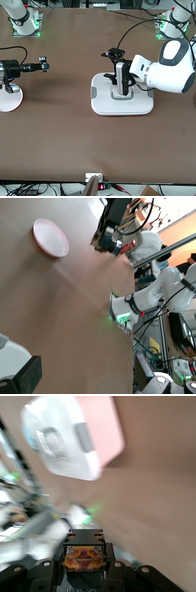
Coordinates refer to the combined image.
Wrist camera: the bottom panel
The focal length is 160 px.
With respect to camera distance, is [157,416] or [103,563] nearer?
[103,563]

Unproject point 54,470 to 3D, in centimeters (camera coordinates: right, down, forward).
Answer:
(-15.9, -8.7, 58.5)

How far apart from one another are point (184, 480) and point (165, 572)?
50.7 centimetres

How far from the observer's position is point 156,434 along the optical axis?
14.95 inches

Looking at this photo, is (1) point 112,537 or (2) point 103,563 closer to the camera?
(2) point 103,563

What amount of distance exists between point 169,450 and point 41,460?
0.925m

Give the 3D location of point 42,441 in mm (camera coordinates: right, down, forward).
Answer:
(-186, -175, 524)

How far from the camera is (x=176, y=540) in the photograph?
1.754 ft

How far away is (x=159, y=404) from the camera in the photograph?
13.26 inches

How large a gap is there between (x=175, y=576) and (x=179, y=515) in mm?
360

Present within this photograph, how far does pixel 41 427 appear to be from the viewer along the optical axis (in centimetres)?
47.2

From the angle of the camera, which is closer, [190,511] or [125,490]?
[190,511]

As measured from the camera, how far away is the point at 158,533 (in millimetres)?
591

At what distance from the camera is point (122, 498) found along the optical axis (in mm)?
633

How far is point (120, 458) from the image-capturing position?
1.697 feet

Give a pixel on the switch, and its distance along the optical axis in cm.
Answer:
(84, 437), 35.3 cm

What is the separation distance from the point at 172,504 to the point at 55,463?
396 millimetres

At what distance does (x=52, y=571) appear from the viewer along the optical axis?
11.0cm
